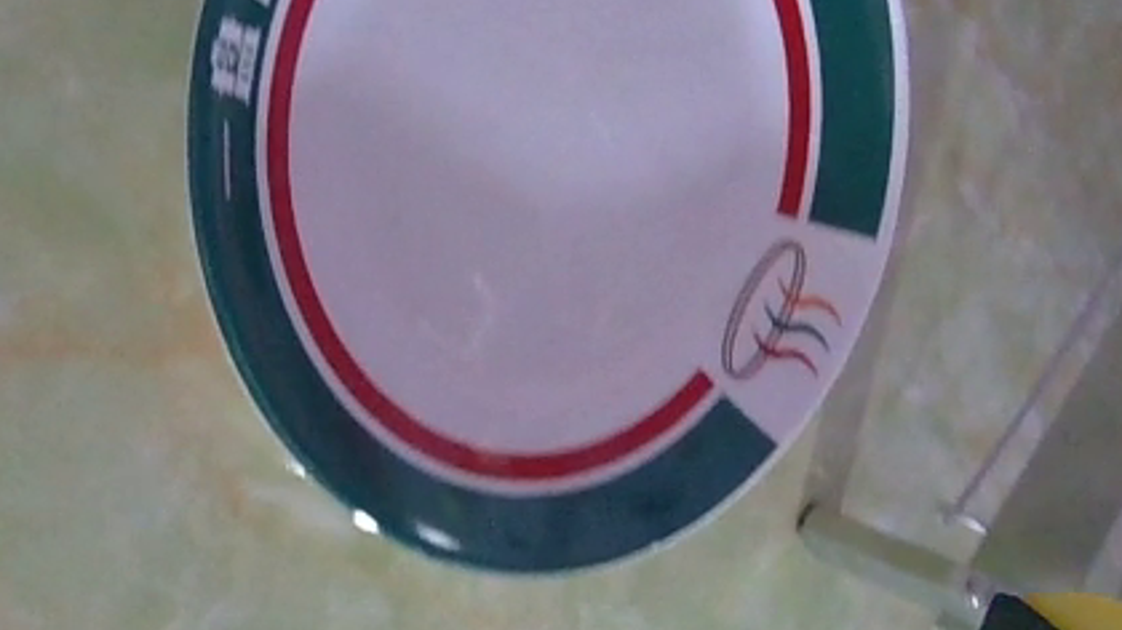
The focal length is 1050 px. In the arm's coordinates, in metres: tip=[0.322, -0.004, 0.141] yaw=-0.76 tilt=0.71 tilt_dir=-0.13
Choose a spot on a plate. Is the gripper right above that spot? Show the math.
Plate: at (540, 105)
Spot straight below the gripper: (97, 337)
Gap right in the image ≈ 0.099 m
Gap up in the image ≈ 0.045 m
Image right, in the arm's axes = (cos(yaw), sin(yaw)) = (cos(-0.76), sin(-0.76)) = (0.725, -0.689)
Image up, in the arm's axes = (-sin(yaw), cos(yaw)) = (0.689, 0.725)
Move = gap right · image right + gap up · image up = 0.099 · (0.725, -0.689) + 0.045 · (0.689, 0.725) = (0.103, -0.036) m
Target = tip + move = (0.322, -0.004) + (0.103, -0.036) = (0.425, -0.040) m
Distance to move = √(0.103² + (-0.036)²) = 0.109 m
Lined up (within 0.02 m)? 0.109 ≥ 0.02, so no
